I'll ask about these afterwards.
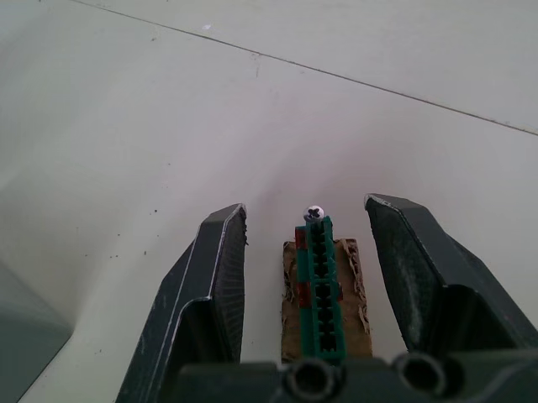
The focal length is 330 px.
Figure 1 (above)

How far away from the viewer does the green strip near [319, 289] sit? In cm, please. Roughly 9.7 centimetres.
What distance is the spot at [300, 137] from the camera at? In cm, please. It's about 14.9 centimetres away.
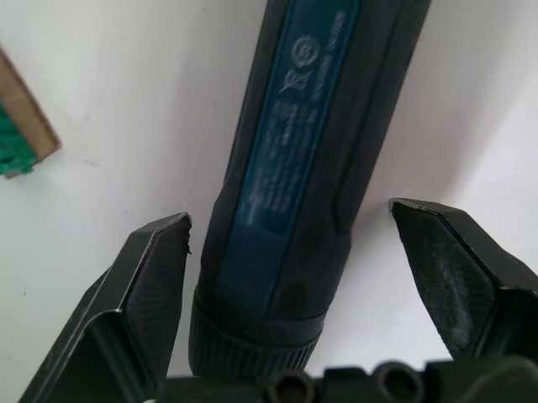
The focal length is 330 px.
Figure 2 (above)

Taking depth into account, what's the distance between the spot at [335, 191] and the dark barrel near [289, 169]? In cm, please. The distance is about 1.2 centimetres.
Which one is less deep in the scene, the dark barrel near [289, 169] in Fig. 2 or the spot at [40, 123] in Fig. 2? I'd say the dark barrel near [289, 169] in Fig. 2.
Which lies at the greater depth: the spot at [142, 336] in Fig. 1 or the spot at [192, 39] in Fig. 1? The spot at [192, 39] in Fig. 1, I'd say.
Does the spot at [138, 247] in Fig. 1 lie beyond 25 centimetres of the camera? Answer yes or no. No.
